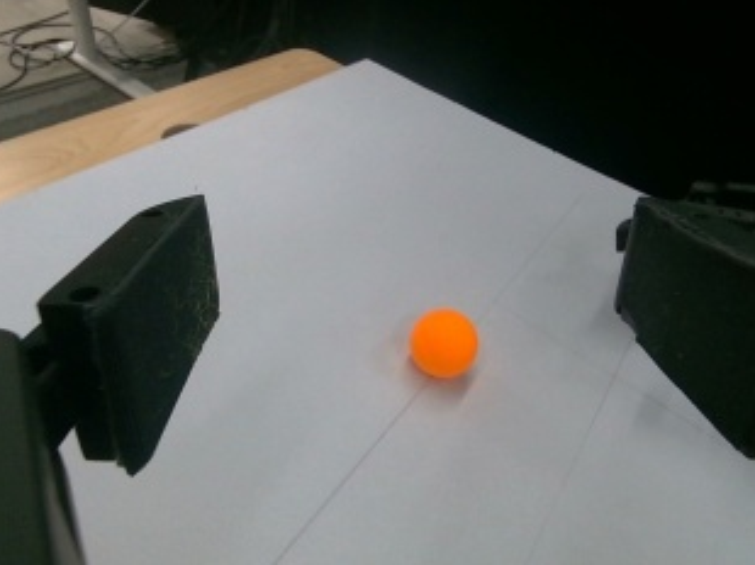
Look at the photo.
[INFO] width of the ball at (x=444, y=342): 39 mm
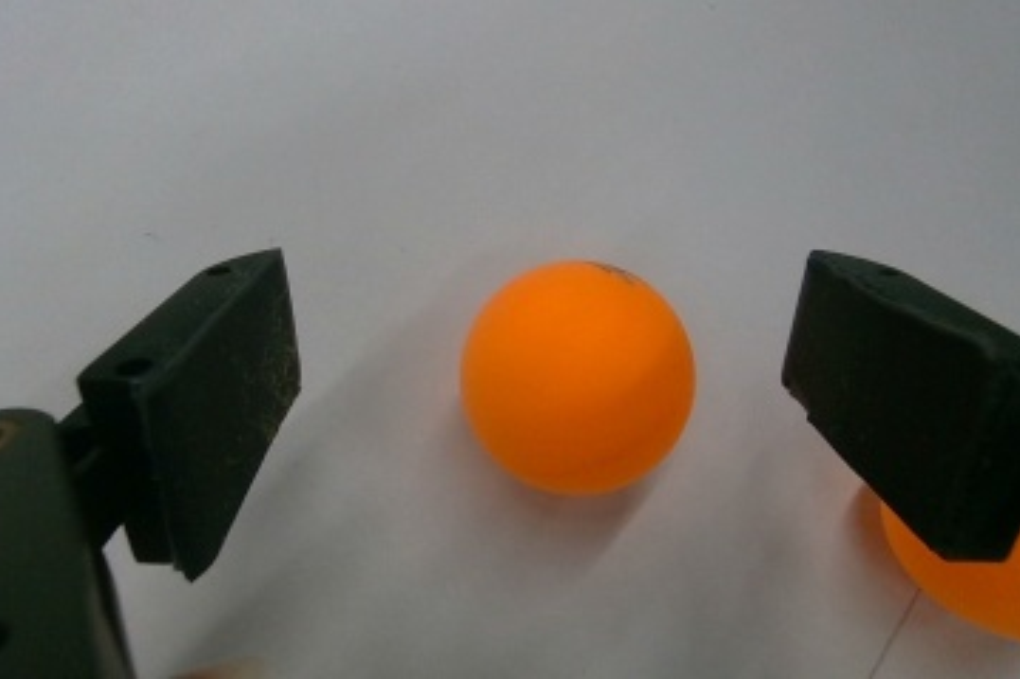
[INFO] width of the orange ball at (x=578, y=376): 37 mm
